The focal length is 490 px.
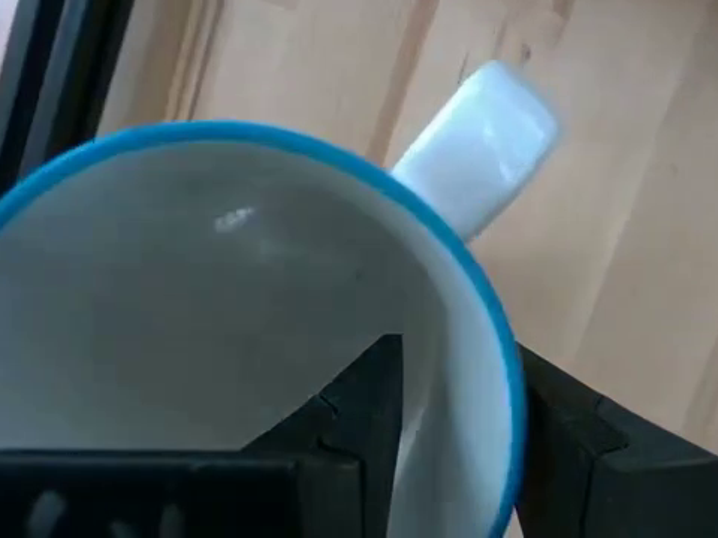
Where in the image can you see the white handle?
[482,135]

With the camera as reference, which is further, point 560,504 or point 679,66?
point 679,66

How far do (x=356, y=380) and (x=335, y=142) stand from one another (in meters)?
0.107

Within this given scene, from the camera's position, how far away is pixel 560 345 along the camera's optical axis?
0.167 m

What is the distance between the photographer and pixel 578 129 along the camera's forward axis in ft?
0.527

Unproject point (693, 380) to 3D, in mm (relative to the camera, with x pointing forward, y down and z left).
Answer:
(164, 41, -122)

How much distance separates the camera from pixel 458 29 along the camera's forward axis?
0.161 m

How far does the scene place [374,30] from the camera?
16.4 centimetres

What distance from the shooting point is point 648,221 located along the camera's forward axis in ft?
0.529

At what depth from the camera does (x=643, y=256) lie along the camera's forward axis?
162 millimetres

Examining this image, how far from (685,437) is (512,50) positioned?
6.03 inches

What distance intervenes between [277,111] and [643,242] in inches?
5.34

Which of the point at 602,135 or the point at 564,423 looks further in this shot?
the point at 602,135

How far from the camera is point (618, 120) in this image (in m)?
0.159

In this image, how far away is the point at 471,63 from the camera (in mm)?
162

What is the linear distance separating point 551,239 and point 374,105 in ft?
0.252

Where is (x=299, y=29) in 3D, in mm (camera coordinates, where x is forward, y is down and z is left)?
(165, -81, 19)

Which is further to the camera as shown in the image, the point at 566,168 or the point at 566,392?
the point at 566,168
